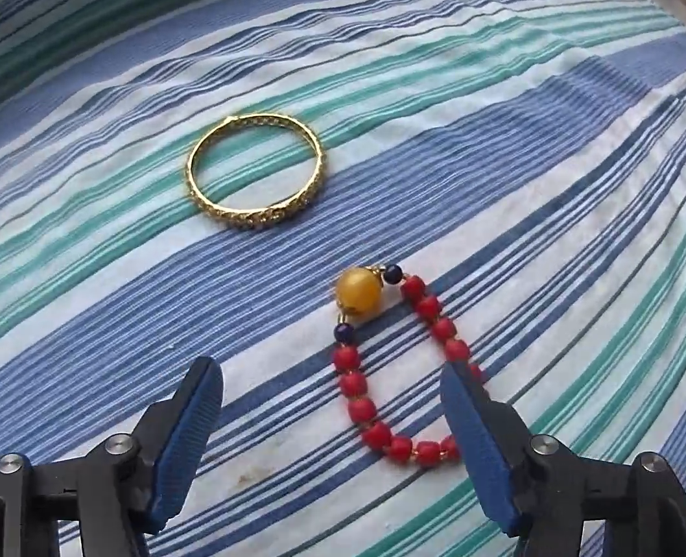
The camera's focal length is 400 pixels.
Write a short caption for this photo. A gripper reaches toward two pieces of jewellery lying on striped fabric.
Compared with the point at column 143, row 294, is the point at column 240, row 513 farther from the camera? no
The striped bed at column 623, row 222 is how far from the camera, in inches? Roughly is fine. 7 inches
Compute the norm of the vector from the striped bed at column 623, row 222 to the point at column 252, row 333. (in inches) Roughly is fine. 8 inches
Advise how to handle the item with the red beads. Grip it gently and lift it slowly, since it is likely to flex and could break if pulled hard.
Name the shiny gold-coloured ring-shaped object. A bangle
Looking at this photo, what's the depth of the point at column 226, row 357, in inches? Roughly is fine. 6 inches
